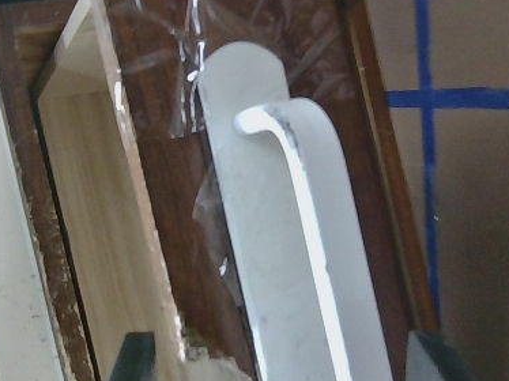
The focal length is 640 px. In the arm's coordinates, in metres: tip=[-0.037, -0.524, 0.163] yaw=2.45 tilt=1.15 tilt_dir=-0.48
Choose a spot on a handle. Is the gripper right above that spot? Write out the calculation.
Handle: at (315, 321)
Going straight down, the gripper lands at: (281, 350)
Error right in the picture ≈ 0.005 m
Error up in the picture ≈ 0.009 m
Picture right, in the arm's axes = (cos(yaw), sin(yaw)) = (cos(2.45), sin(2.45)) = (-0.770, 0.638)
Picture up, in the arm's axes = (-sin(yaw), cos(yaw)) = (-0.638, -0.770)
Move = error right × picture right + error up × picture up = 0.005 × (-0.770, 0.638) + 0.009 × (-0.638, -0.770) = (-0.010, -0.004) m
New position = tip + move = (-0.037, -0.524) + (-0.010, -0.004) = (-0.047, -0.528) m
Length of the move = √((-0.010)² + (-0.004)²) = 0.011 m
Lined up (within 0.02 m)? 0.011 < 0.02, so yes
